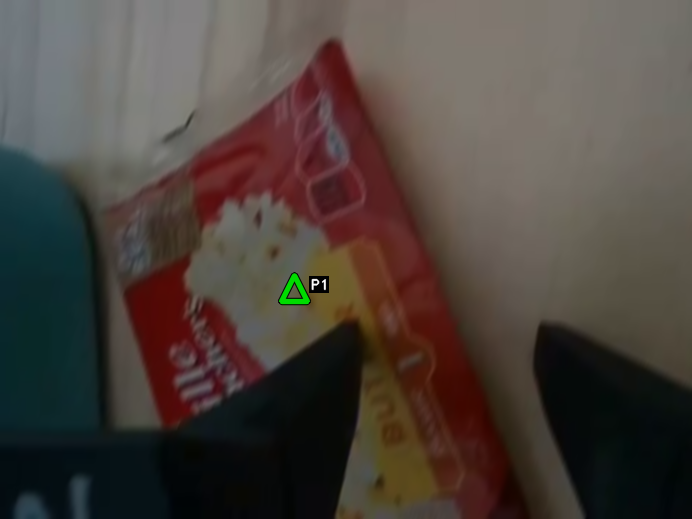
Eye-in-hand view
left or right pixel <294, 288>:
left
